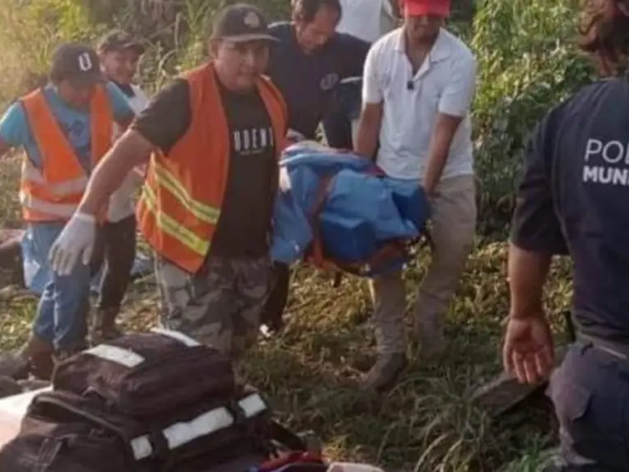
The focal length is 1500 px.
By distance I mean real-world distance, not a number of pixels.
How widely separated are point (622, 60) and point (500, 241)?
4930 millimetres

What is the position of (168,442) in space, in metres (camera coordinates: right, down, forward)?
(-0.39, 0.56, 4.06)

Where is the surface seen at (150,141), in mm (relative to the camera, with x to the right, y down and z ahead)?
(-544, -316, 5018)

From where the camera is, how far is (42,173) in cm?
626

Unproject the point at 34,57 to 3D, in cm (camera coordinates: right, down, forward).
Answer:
(-230, -147, 1241)

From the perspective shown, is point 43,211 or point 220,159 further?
point 43,211

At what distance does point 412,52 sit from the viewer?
604 cm

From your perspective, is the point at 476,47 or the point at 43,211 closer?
the point at 43,211

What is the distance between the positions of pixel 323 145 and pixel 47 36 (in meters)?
6.46

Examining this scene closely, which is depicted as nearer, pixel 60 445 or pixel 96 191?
pixel 60 445

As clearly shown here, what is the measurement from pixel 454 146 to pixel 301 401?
122cm

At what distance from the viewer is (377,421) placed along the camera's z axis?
579cm

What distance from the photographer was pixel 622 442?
8.73 ft

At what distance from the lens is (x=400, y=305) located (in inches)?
244

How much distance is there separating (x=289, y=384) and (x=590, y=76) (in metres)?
2.44

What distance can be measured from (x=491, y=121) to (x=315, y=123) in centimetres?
146

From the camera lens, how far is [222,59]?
17.0ft

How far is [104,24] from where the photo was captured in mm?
12379

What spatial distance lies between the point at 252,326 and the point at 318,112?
1497 mm

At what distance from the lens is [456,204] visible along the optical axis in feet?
20.2

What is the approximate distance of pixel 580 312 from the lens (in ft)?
9.23

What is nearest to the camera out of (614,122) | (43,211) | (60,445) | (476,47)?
(614,122)

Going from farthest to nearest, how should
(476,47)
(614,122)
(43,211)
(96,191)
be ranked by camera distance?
1. (476,47)
2. (43,211)
3. (96,191)
4. (614,122)
